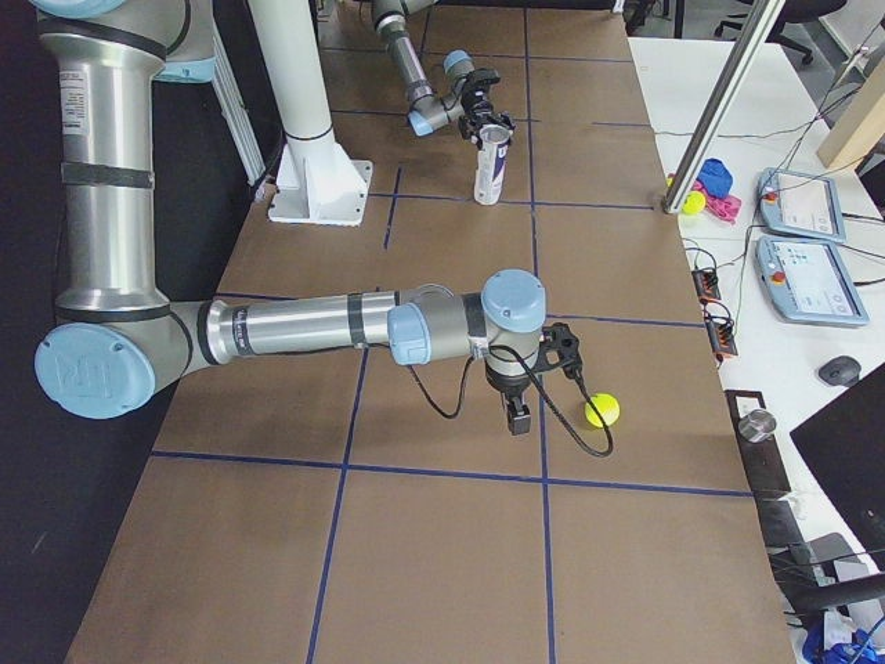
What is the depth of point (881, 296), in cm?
140.0
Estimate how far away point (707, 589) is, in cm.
89.3
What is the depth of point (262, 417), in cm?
108.5
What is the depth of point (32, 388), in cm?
82.3
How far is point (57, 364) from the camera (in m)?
0.559
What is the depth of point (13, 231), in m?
0.748
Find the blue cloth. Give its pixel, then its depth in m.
(716, 179), 1.648 m
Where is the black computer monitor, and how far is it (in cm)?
(844, 444), 88.2 cm
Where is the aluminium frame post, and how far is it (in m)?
(761, 24), 1.019 m
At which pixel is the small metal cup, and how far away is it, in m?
(759, 425), 1.084 m
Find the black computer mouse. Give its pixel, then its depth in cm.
(841, 370), 124.4 cm
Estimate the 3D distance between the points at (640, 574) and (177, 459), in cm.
91.1
